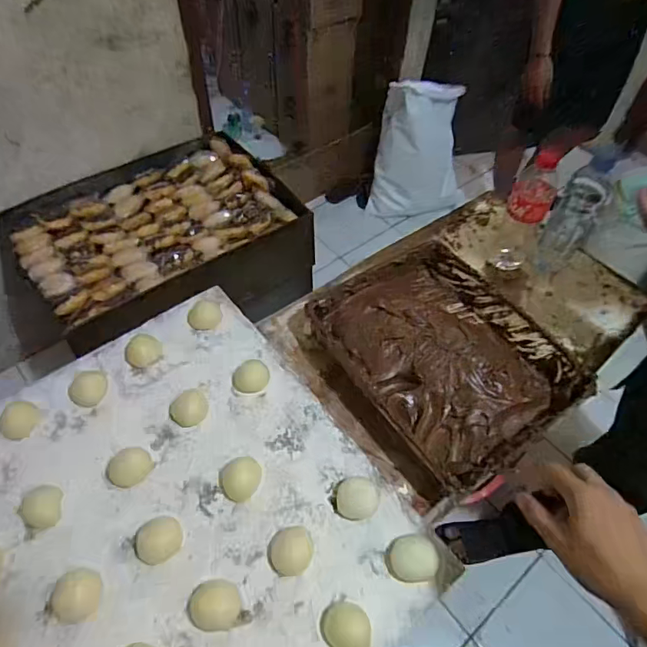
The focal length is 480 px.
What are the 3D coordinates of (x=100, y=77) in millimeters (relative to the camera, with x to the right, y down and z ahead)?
(-617, -680, 1338)

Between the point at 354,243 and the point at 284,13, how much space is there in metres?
1.075

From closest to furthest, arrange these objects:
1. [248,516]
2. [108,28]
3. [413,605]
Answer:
[413,605] < [248,516] < [108,28]

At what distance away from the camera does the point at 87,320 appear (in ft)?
3.696

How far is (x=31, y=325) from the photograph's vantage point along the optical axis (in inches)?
65.36

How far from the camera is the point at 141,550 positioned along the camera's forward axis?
0.602m

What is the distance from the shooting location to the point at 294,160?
8.056 ft

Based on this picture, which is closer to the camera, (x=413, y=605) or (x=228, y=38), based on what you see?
(x=413, y=605)

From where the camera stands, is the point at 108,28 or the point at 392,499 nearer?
the point at 392,499

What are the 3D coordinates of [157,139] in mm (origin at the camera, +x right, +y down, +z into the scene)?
(-523, -582, 1531)

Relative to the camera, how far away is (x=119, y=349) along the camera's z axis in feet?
2.540

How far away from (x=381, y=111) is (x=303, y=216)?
104.2 cm

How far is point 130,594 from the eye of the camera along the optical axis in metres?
0.571

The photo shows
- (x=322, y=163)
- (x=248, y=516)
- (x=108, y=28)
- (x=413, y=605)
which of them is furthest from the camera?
(x=322, y=163)

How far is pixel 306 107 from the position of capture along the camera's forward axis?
7.685 feet

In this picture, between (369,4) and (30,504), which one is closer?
(30,504)

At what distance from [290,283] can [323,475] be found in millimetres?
861

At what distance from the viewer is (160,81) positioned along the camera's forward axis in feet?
4.698

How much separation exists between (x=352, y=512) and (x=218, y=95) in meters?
2.587

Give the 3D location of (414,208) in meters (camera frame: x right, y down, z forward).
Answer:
(0.417, -0.526, 2.218)

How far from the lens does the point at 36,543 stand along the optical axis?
60.3cm

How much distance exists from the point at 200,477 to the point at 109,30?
1.229 metres

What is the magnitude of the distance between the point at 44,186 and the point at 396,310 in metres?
1.200
